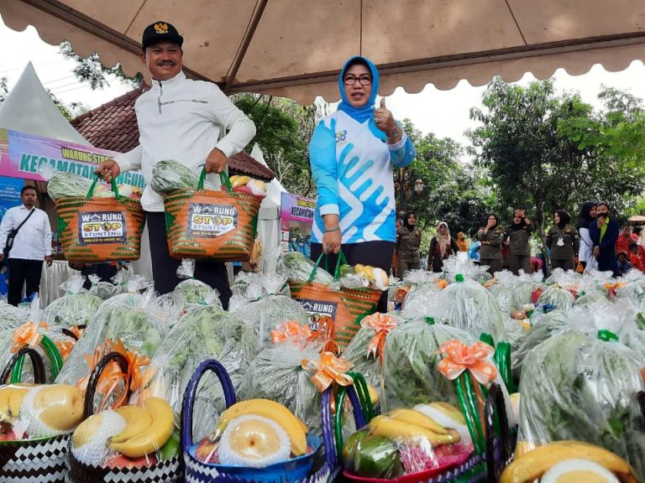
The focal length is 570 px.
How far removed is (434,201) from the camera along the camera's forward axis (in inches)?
1256

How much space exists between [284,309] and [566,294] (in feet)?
5.72

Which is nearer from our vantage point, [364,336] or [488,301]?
[364,336]

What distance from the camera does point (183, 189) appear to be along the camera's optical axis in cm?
273

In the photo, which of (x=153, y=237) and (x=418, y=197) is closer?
(x=153, y=237)

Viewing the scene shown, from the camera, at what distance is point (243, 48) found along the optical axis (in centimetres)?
547

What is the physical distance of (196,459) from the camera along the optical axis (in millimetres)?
1131

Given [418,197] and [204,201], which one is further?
[418,197]

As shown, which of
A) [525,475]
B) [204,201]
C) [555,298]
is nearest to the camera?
[525,475]

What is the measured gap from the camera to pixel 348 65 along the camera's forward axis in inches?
126

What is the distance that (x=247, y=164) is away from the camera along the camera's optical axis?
1658 cm

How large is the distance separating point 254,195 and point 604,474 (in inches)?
84.9

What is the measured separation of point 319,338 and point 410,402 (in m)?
0.72

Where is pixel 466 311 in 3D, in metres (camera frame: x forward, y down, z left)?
(2.25, 0.28, -0.57)

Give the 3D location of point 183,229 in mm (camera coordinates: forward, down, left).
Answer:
(2714, -59, 667)

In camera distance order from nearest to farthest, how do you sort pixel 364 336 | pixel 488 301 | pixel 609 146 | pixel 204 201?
pixel 364 336, pixel 488 301, pixel 204 201, pixel 609 146

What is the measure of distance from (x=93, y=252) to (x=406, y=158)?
178cm

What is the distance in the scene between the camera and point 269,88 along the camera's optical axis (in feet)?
19.5

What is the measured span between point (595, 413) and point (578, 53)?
4.69 meters

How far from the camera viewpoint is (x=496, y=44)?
517 cm

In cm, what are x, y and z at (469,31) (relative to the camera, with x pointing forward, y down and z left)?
(513, -191, -134)

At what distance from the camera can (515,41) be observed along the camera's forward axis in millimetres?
5091

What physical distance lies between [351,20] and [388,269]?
121 inches
